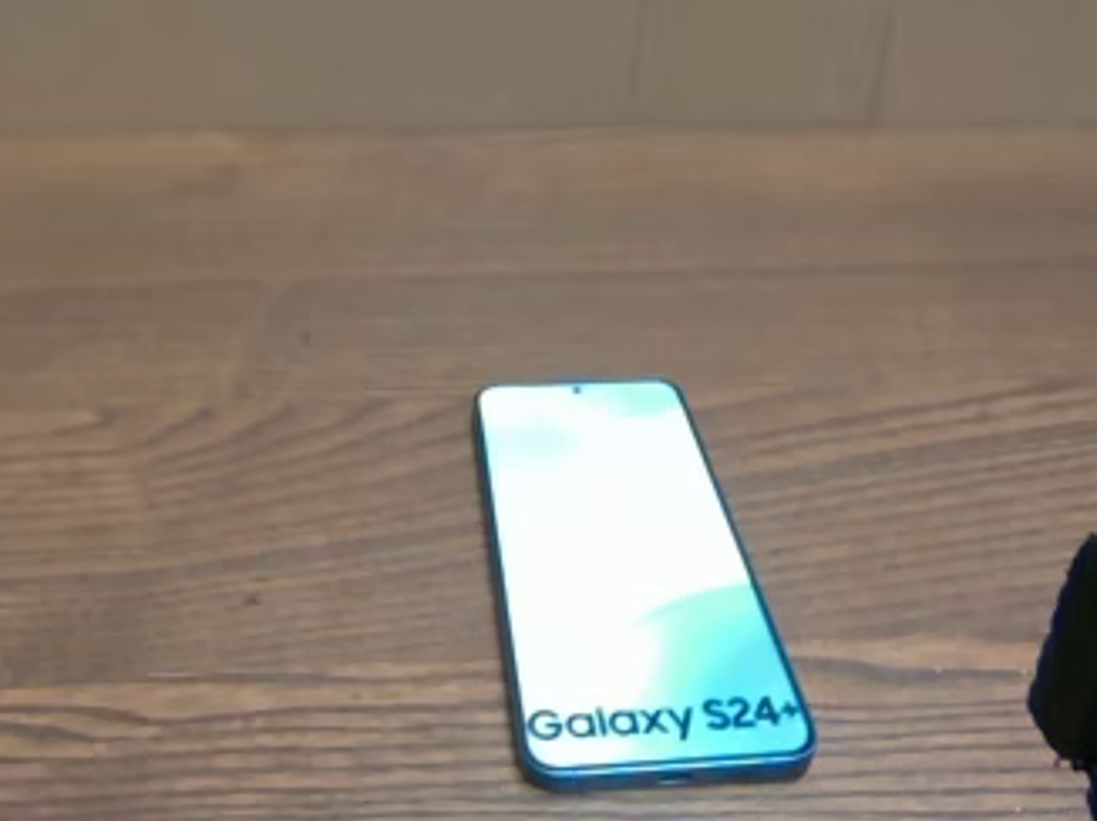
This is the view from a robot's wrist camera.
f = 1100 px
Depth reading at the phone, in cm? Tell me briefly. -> Close to 28.9 centimeters.
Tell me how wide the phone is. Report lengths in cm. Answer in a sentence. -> It's about 7.6 centimeters across.
